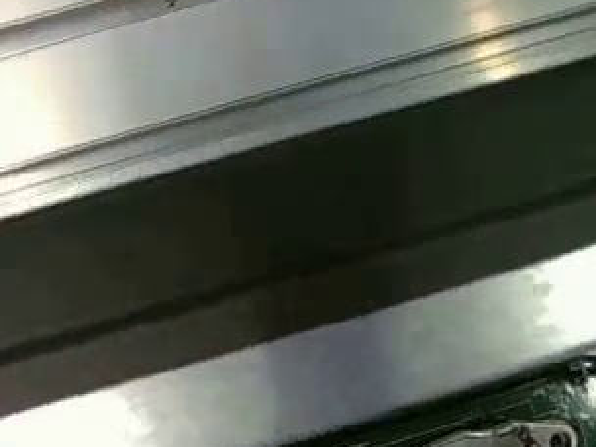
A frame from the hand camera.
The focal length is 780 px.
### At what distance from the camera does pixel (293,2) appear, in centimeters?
22.3cm

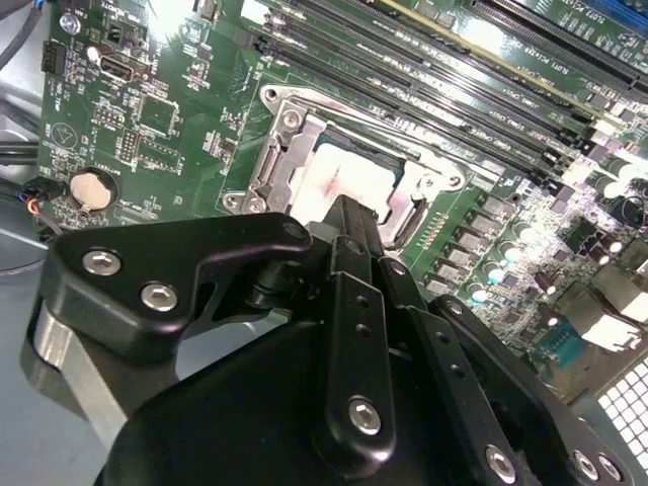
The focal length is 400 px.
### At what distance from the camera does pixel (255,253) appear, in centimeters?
10.0cm

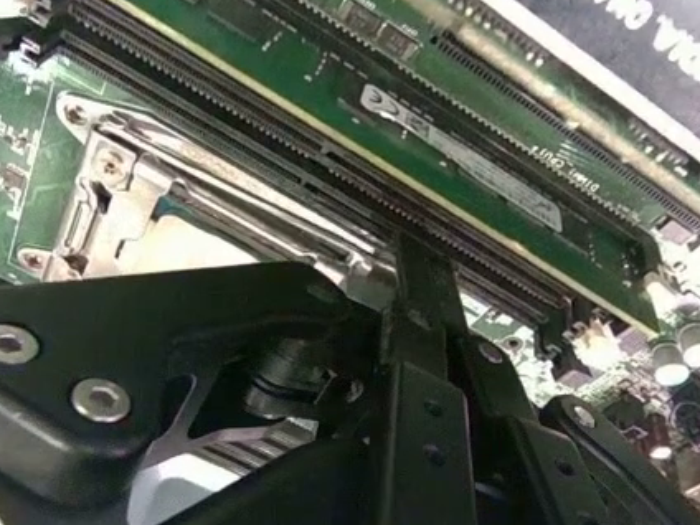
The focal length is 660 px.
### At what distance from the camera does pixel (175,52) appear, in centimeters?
14.0cm

